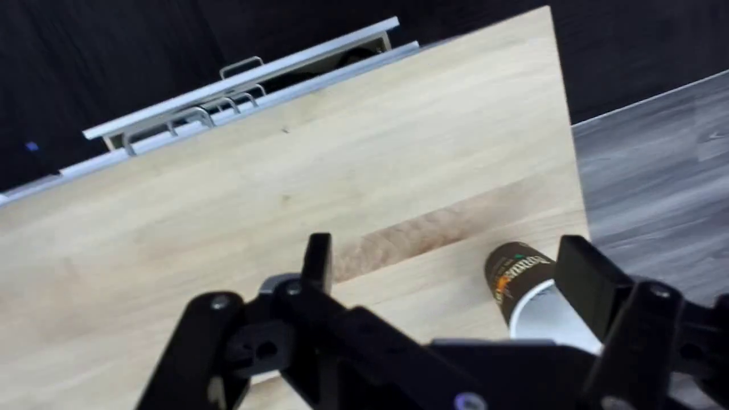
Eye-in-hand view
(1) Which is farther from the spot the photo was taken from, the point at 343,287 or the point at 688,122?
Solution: The point at 688,122
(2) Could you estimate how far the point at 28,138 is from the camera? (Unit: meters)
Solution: 1.20 metres
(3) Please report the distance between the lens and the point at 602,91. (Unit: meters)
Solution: 1.28 metres
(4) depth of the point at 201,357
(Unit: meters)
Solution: 0.09 metres
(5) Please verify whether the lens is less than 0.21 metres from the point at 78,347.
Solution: No
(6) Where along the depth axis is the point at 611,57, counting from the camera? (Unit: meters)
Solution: 1.25 metres
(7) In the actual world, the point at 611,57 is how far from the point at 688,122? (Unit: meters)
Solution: 0.36 metres
